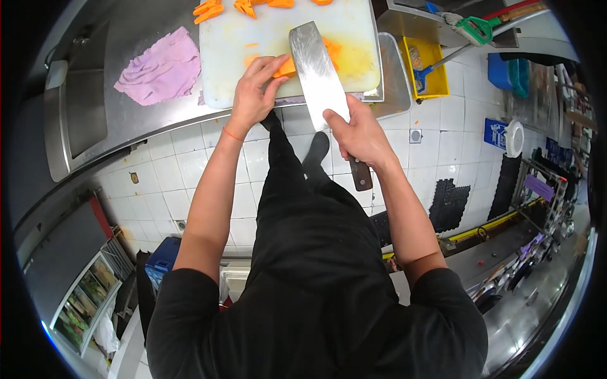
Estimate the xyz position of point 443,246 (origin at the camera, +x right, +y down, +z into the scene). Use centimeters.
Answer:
(128.6, 60.1, 142.8)

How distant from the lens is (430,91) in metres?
0.945

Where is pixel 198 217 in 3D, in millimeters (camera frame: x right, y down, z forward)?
(-192, 61, 302)

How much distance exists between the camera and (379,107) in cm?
98.7

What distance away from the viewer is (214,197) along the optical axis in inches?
12.48

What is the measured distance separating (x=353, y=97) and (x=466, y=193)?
6.558 feet

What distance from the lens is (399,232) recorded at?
327 millimetres

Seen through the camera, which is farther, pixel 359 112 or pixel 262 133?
pixel 262 133

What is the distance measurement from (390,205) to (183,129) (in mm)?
1428

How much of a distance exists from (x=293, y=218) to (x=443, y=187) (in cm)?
160.7

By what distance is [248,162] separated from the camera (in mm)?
1334

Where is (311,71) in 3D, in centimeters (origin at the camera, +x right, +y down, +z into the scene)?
(0.8, -19.3, 29.9)

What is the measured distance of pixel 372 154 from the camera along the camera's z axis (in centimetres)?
28.3

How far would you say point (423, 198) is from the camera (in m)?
1.467

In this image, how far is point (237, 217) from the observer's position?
1.540 meters

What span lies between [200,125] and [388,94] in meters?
1.209

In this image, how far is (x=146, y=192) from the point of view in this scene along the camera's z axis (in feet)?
4.614

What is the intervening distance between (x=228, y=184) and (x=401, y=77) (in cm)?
83.0

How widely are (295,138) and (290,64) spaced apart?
93.2 cm
